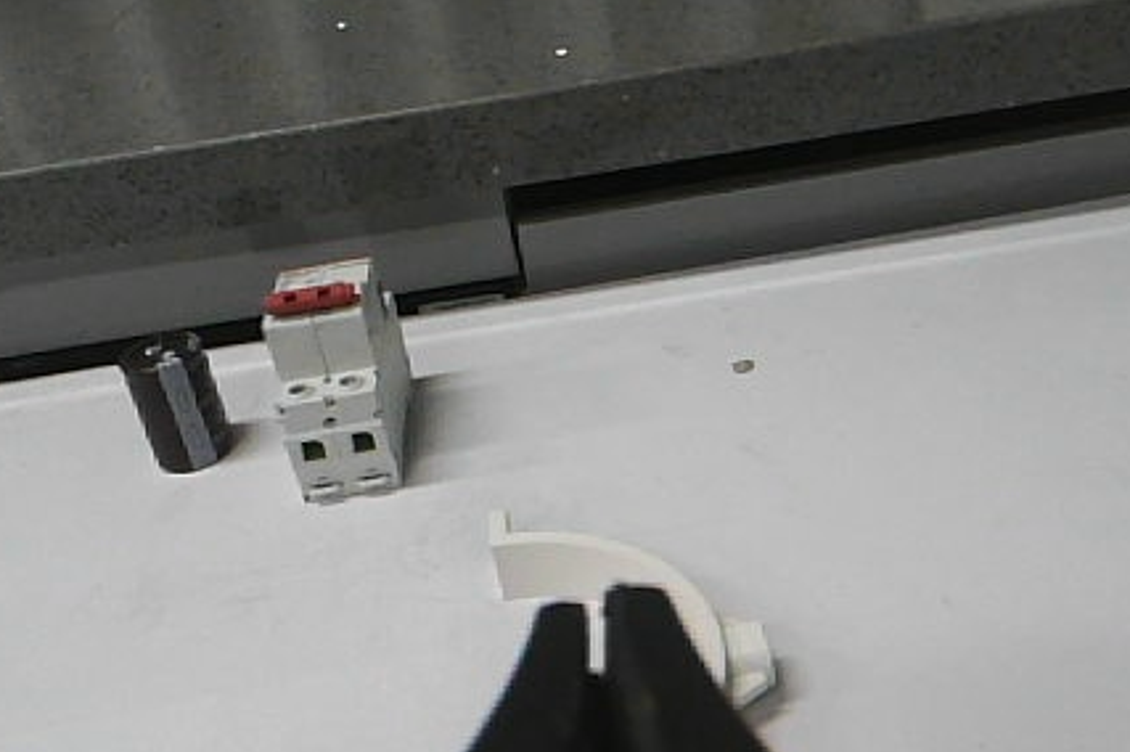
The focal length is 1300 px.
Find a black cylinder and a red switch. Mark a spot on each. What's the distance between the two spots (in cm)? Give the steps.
Black cylinder: pixel (165, 369), depth ≈ 47.5 cm
Red switch: pixel (324, 297), depth ≈ 44.9 cm
Difference in the image plane ≈ 6.7 cm
Depth difference = 47.5 - 44.9 = 2.6 cm
Distance = sqrt(difference in the image plane^2 + depth difference^2) = sqrt(6.7^2 + 2.6^2) = 7.2 cm
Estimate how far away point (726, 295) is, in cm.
55.4
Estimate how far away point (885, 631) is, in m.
0.365
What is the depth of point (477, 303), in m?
0.585
